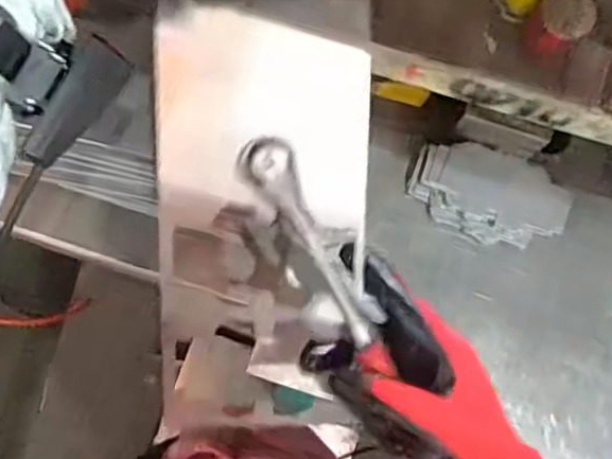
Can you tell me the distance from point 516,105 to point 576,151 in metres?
0.137

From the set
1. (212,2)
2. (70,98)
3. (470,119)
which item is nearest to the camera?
(70,98)

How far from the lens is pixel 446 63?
0.537 m

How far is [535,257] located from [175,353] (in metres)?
0.375

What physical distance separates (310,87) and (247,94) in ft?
0.119

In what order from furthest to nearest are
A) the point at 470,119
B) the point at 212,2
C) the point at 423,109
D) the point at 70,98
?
the point at 423,109
the point at 470,119
the point at 212,2
the point at 70,98

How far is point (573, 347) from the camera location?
0.634 metres

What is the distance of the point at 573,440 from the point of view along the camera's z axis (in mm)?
619

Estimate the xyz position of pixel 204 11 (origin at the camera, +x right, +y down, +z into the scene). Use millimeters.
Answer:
(-57, -122, 372)

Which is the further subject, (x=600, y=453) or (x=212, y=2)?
(x=600, y=453)

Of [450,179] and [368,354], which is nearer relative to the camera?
[368,354]

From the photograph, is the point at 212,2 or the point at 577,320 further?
the point at 577,320

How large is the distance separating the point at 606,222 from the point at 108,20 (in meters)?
0.478

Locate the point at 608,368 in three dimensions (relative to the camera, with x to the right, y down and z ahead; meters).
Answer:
(0.277, 0.128, 0.635)

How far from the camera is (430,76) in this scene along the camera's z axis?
1.809ft

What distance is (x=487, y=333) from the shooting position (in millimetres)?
648

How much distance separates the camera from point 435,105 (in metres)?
0.645

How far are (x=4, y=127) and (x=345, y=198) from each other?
0.618 feet

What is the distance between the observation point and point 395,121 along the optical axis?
0.653 meters

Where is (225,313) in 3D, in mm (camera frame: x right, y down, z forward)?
(-49, 50, 403)

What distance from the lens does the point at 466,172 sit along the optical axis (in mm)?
635

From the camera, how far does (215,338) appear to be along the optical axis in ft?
1.326

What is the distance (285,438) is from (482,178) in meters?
0.336
